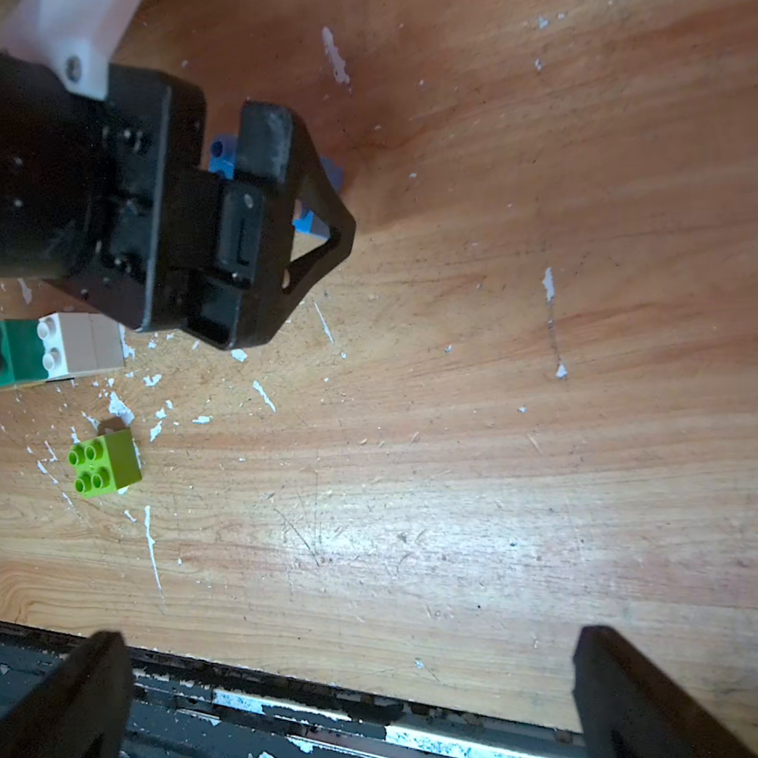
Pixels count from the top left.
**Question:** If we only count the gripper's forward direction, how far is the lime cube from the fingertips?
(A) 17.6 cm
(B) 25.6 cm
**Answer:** (A) 17.6 cm

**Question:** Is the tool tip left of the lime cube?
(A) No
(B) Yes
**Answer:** (A) No

